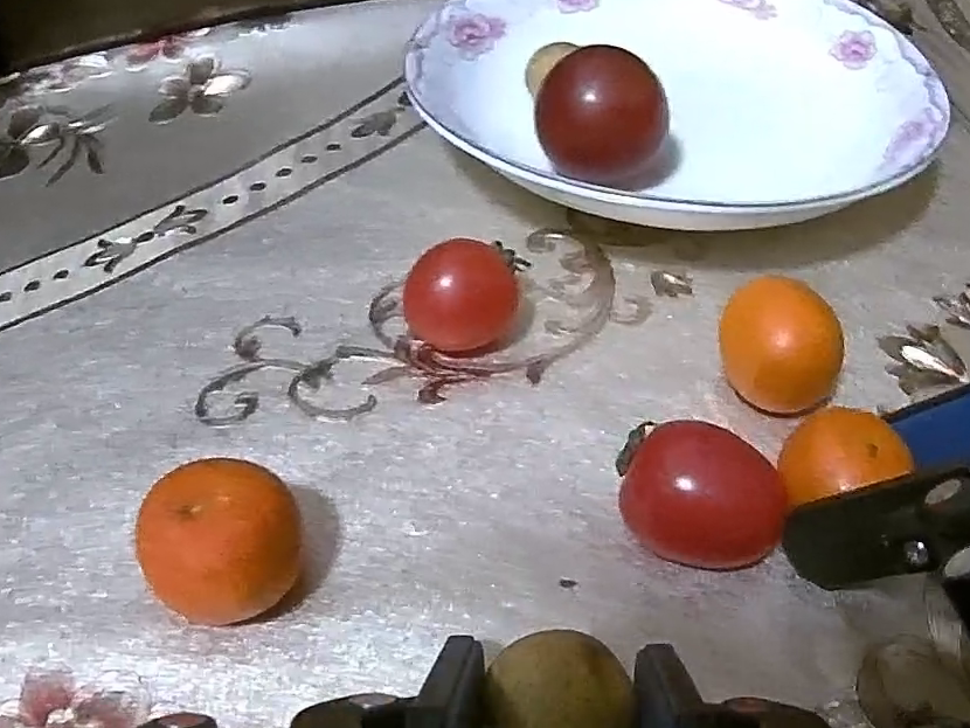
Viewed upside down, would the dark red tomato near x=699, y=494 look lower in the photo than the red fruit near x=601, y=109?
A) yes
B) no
B)
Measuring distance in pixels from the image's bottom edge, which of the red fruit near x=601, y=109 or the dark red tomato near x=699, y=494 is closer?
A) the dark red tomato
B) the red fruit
A)
